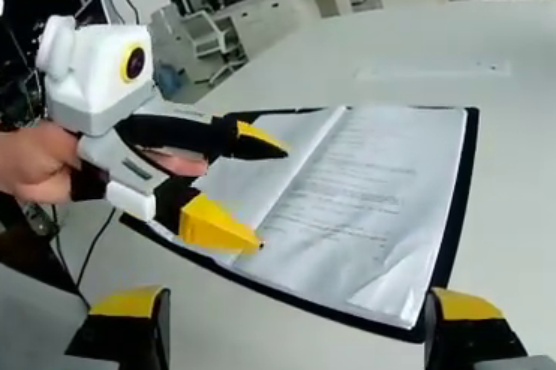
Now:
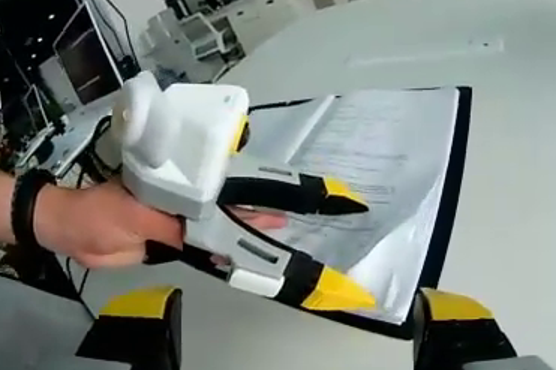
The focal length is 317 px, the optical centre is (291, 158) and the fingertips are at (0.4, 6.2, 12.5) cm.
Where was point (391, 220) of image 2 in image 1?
[401, 230]
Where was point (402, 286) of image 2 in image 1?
[411, 294]
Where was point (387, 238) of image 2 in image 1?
[397, 247]
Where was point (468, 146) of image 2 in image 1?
[474, 164]
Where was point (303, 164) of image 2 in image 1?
[316, 171]
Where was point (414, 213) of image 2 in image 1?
[423, 224]
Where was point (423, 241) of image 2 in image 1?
[431, 252]
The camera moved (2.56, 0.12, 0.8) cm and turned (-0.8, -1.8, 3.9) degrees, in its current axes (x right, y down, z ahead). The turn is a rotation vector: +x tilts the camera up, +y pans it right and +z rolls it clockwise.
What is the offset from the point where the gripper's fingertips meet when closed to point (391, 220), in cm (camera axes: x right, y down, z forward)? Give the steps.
Match in image 1: (401, 230)
Lens distortion: too large to triangulate
Depth: about 25.0 cm
Right of the camera: about 8.3 cm
Down from the camera: about 5.1 cm
Offset = (right, down, depth) - fingertips = (8.3, 5.1, 25.0) - (0.4, 6.2, 12.5) = (7.9, -1.1, 12.5) cm
Between the fingers? no
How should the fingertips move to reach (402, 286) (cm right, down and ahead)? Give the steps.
Match in image 1: (411, 294)
Lens distortion: too large to triangulate
Depth: about 20.2 cm
Right of the camera: about 7.9 cm
Down from the camera: about 9.1 cm
Offset = (right, down, depth) - fingertips = (7.9, 9.1, 20.2) - (0.4, 6.2, 12.5) = (7.5, 2.9, 7.7) cm
Between the fingers? no
